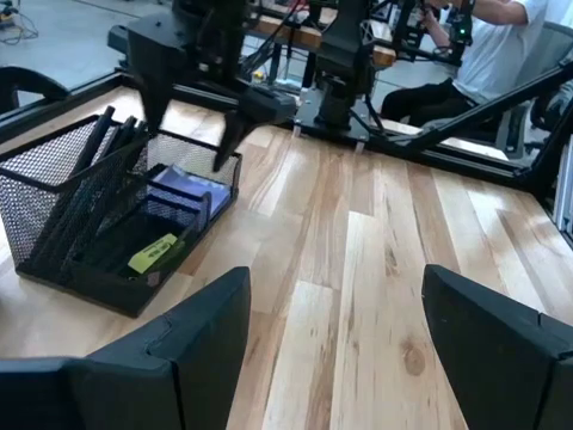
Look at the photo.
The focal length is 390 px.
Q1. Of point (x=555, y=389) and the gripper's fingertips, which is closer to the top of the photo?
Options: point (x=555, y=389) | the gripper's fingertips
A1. the gripper's fingertips

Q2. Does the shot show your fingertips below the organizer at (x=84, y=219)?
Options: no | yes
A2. yes

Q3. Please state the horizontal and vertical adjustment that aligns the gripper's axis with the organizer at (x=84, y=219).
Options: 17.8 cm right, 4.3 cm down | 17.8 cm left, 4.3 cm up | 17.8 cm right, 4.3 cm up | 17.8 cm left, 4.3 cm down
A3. 17.8 cm left, 4.3 cm down

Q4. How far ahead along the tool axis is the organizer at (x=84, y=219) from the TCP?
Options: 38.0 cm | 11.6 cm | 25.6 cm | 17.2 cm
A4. 17.2 cm

